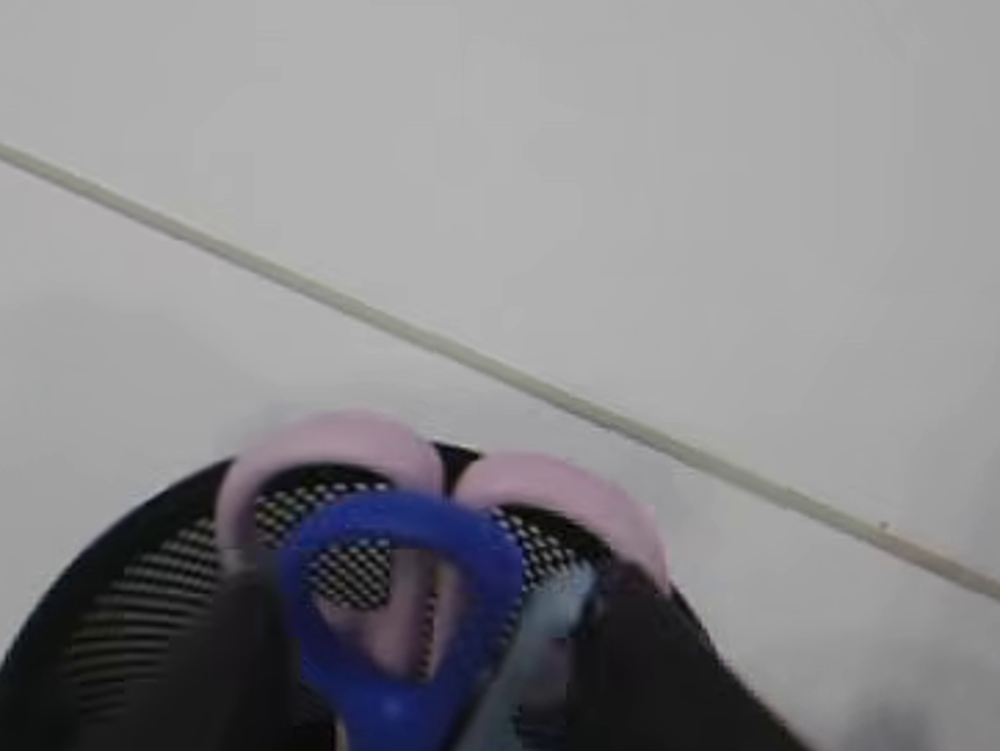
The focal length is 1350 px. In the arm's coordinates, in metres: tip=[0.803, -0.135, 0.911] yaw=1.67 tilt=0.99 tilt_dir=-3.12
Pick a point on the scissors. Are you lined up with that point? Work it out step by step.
Scissors: at (393, 650)
Spot straight below the gripper: (390, 705)
Gap right in the image ≈ 0.000 m
Gap up in the image ≈ 0.006 m
Image right, in the arm's axes = (cos(yaw), sin(yaw)) = (cos(1.67), sin(1.67)) = (-0.099, 0.995)
Image up, in the arm's axes = (-sin(yaw), cos(yaw)) = (-0.995, -0.099)
Move = gap right · image right + gap up · image up = 0.000 · (-0.099, 0.995) + 0.006 · (-0.995, -0.099) = (-0.006, -0.001) m
New position = tip + move = (0.803, -0.135) + (-0.006, -0.001) = (0.797, -0.136) m
Distance to move = √((-0.006)² + (-0.001)²) = 0.006 m
Lined up (within 0.02 m)? 0.006 < 0.02, so yes
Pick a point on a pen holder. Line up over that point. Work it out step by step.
Pen holder: at (106, 639)
Spot straight below the gripper: (390, 705)
Gap right in the image ≈ -0.032 m
Gap up in the image ≈ 0.008 m
Image right, in the arm's axes = (cos(yaw), sin(yaw)) = (cos(1.67), sin(1.67)) = (-0.099, 0.995)
Image up, in the arm's axes = (-sin(yaw), cos(yaw)) = (-0.995, -0.099)
Move = gap right · image right + gap up · image up = -0.032 · (-0.099, 0.995) + 0.008 · (-0.995, -0.099) = (-0.005, -0.033) m
New position = tip + move = (0.803, -0.135) + (-0.005, -0.033) = (0.798, -0.168) m
Distance to move = √((-0.005)² + (-0.033)²) = 0.033 m
Lined up already (within 0.02 m)? 0.033 ≥ 0.02, so no
